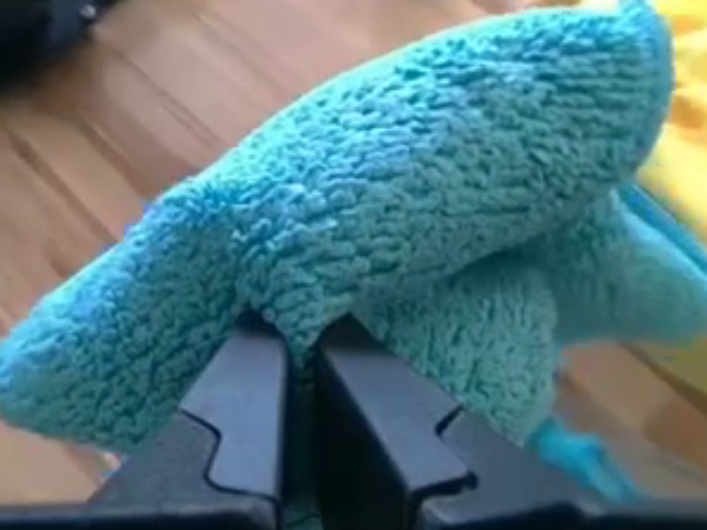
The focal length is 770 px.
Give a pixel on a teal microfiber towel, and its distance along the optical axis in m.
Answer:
(413, 193), 0.107 m

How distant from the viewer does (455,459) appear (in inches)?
2.70

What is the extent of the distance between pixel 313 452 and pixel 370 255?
2.7cm

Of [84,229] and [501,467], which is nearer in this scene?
[501,467]

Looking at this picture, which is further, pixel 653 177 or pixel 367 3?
pixel 367 3

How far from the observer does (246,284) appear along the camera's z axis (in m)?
0.104

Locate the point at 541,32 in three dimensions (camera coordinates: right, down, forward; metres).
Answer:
(0.026, -0.034, 0.115)

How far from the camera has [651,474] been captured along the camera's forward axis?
16.66 inches

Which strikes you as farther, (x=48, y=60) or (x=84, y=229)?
(x=48, y=60)

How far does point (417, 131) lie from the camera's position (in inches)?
4.32

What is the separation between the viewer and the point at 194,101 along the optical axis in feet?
1.774

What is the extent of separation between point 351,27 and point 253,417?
0.534 m

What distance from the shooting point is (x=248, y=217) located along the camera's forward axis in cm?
10.6

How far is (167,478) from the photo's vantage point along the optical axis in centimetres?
6.2

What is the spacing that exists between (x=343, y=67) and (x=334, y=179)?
466mm

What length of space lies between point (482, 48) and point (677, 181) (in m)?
0.280

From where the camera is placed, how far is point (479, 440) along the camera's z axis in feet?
0.238

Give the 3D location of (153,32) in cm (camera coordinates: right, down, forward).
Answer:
(-15.4, -18.0, 57.3)
